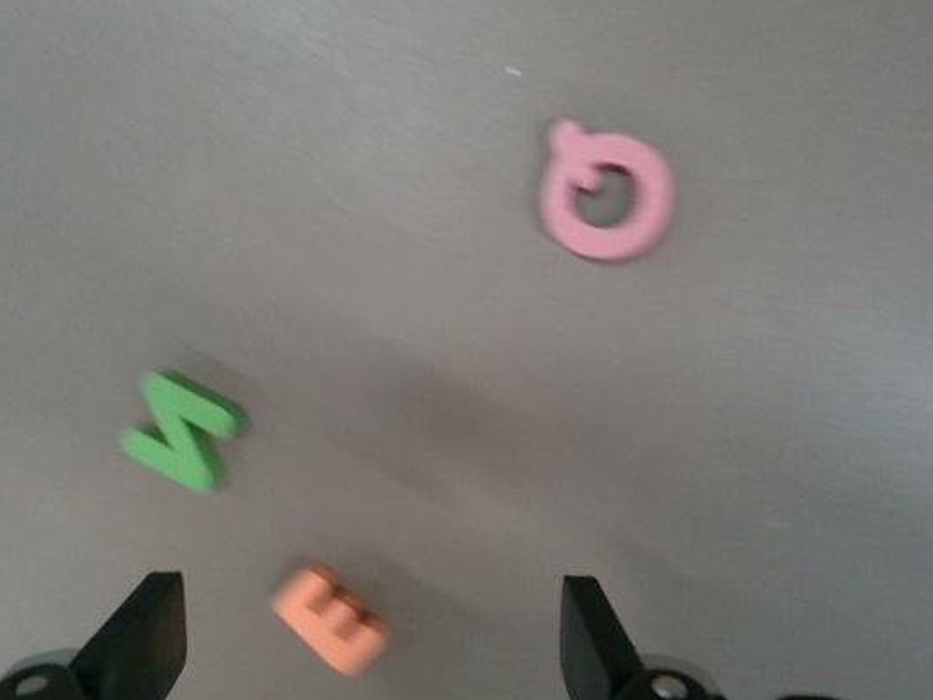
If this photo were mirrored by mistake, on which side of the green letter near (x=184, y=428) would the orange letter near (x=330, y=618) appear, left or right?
left
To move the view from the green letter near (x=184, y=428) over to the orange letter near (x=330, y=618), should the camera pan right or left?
right
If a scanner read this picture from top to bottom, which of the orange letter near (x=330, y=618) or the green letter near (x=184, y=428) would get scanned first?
the green letter
